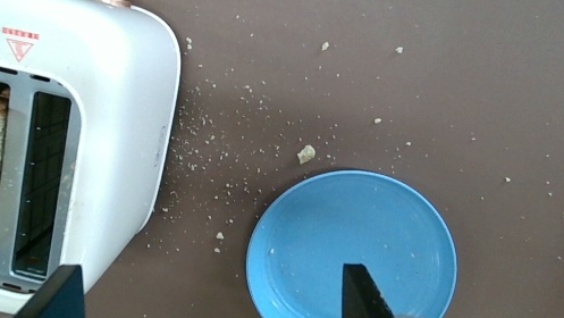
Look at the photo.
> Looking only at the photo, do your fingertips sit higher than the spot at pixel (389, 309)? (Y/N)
Y
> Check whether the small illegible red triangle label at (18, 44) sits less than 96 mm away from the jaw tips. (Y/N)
N
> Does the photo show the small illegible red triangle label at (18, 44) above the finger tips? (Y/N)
Y
